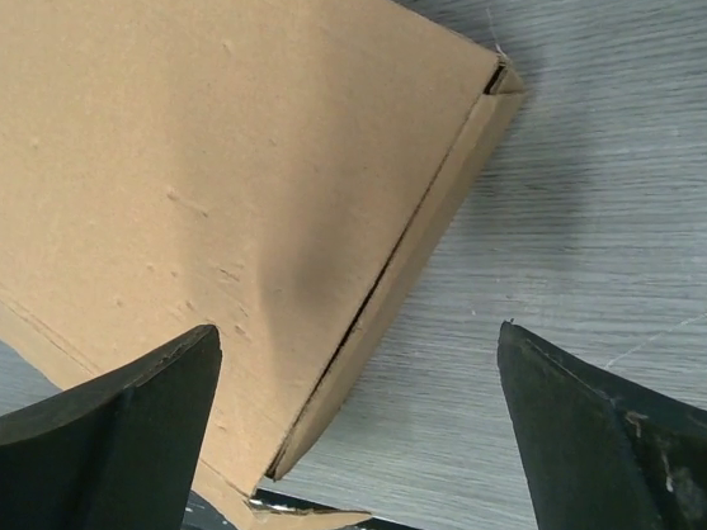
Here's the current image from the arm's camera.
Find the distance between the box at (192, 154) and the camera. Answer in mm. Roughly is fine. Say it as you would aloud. one hundred seventy-one millimetres
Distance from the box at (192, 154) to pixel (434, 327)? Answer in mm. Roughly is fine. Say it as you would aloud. one hundred twenty-nine millimetres
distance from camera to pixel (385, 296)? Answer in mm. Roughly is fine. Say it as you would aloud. one hundred sixty-four millimetres
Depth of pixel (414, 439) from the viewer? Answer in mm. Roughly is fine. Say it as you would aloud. two hundred fifty-five millimetres
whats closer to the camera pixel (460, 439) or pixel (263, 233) pixel (263, 233)
